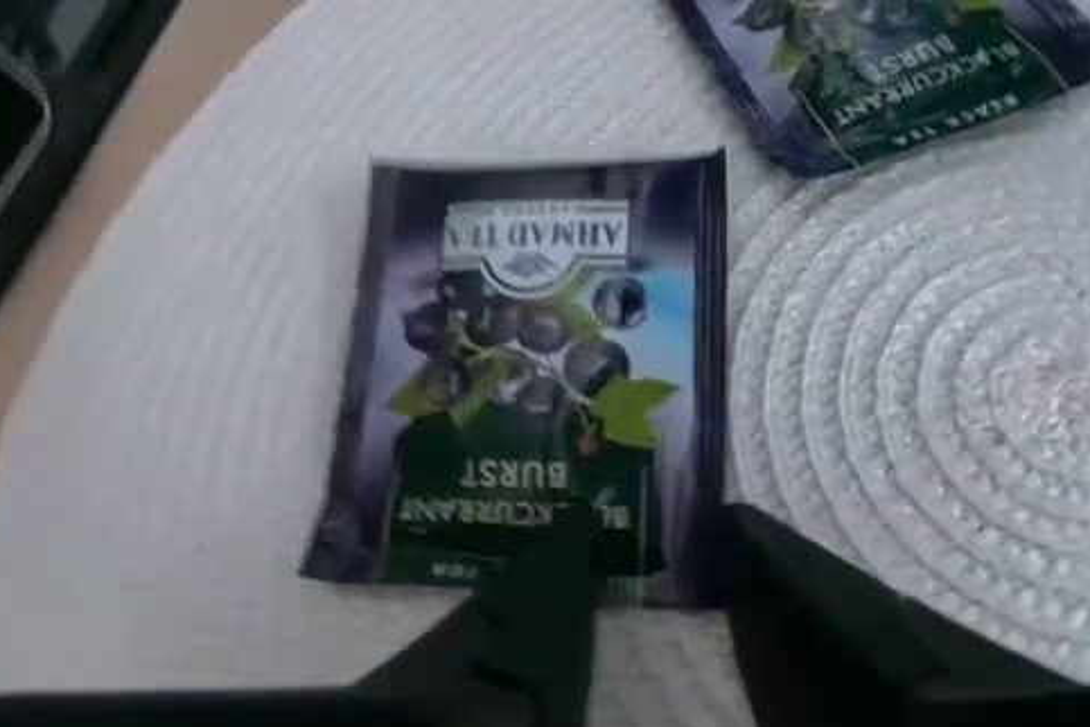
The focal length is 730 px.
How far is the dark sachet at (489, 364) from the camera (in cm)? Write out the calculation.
Actual size ≈ 5.3 cm
Opposite edges: (348, 354), (724, 382)
Size in the image = √((724 - 348)² + (382 - 354)²) = 377 px
Depth = focal length · actual size / size in the image = 730 · 5.3 / 377 = 10.3 cm
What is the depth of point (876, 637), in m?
0.065
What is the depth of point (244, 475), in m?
0.107
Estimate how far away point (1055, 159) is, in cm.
10.3
